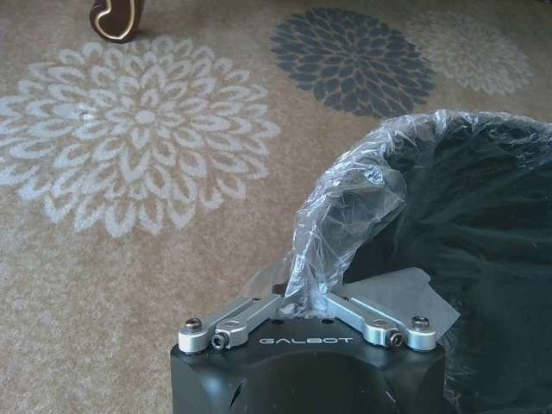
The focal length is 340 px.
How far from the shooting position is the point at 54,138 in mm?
520

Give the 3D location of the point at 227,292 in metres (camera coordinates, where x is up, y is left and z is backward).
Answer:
(-0.107, 0.066, -0.449)

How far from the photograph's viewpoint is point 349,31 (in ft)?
2.648

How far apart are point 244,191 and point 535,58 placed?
903mm

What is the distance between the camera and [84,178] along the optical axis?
496 mm

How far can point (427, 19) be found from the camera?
898mm

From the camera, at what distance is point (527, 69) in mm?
861

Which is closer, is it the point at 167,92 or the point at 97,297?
the point at 97,297

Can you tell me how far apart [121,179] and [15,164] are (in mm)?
149

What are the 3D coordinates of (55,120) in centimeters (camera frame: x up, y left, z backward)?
(14.6, 35.3, -53.6)

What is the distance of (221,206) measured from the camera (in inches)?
20.16

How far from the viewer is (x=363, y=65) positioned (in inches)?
29.49

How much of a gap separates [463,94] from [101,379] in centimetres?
85.5

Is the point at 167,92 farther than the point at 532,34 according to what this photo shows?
No

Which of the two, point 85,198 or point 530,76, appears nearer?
point 85,198

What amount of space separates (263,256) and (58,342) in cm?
26.6

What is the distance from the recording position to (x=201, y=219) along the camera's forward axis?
1.626 ft
